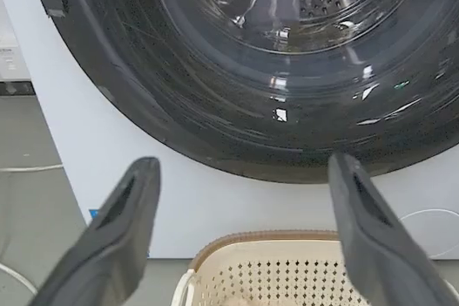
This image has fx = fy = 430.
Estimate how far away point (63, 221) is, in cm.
77.8
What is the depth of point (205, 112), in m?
0.45
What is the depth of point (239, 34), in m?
0.47
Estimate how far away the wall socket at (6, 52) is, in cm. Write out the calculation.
True size ≈ 11.0 cm
Edges: (1, 38), (16, 80)
Size in the image = √((16 − 1)² + (80 − 38)²) = 45 px
Depth = focal length × true size / size in the image = 430 × 11.0 / 45 = 105.1 cm
